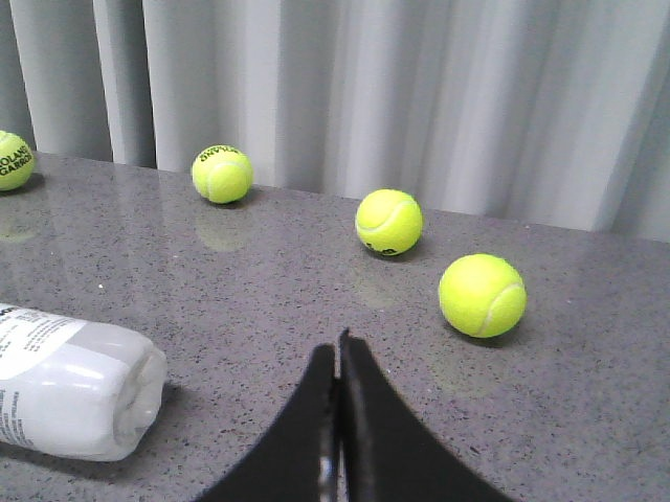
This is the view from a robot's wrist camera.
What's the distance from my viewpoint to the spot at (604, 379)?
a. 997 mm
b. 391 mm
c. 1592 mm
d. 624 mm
b
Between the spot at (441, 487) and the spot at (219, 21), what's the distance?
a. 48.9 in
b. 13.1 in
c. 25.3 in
c
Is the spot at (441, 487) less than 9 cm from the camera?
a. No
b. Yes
b
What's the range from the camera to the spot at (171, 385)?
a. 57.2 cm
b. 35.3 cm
b
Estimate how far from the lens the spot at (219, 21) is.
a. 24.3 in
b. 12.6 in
a
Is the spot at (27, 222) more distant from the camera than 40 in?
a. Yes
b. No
b
